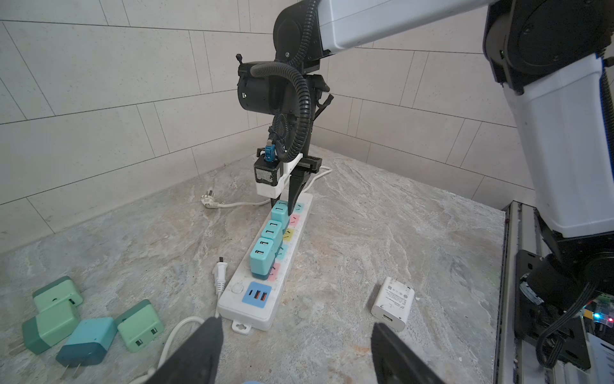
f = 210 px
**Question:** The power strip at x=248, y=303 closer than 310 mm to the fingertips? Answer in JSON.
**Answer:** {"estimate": true}

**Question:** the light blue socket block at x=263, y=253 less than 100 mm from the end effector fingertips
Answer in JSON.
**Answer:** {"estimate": false}

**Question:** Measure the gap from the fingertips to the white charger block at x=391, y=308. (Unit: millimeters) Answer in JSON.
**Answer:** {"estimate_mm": 266}

